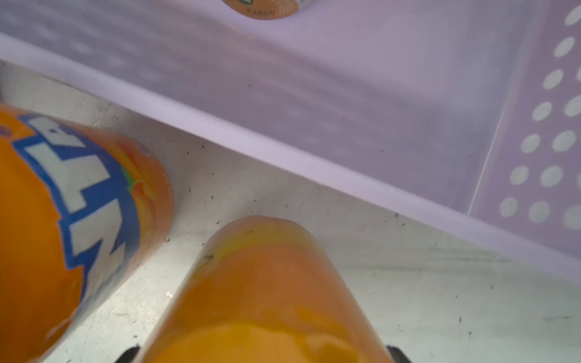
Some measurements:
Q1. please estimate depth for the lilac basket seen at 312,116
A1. 0.172m.

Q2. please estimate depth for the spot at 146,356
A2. 0.059m.

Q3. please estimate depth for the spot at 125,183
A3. 0.098m.

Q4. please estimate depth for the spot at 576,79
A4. 0.152m.

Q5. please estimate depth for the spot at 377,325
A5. 0.181m.

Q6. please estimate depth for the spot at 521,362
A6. 0.193m.

